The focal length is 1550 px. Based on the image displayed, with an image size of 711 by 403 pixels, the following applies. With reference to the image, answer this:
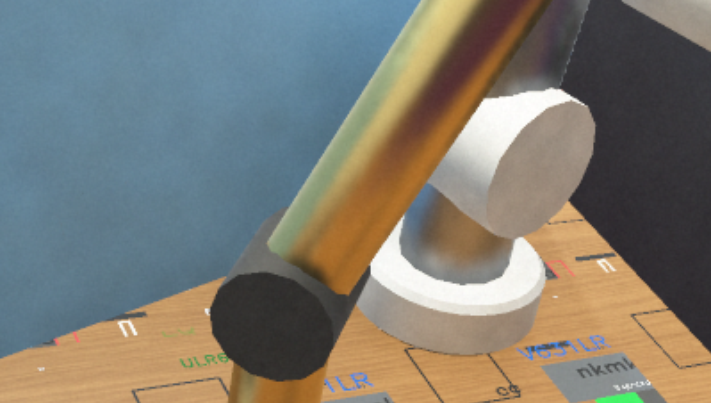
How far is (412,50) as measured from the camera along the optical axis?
56.8cm

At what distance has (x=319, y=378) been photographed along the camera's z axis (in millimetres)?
663

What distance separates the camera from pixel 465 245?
839 mm

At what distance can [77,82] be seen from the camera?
73.8 cm

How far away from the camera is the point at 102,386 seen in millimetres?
787

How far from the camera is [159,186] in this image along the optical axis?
81.1 cm

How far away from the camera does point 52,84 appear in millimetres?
728

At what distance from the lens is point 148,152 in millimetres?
794

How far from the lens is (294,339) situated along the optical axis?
628mm
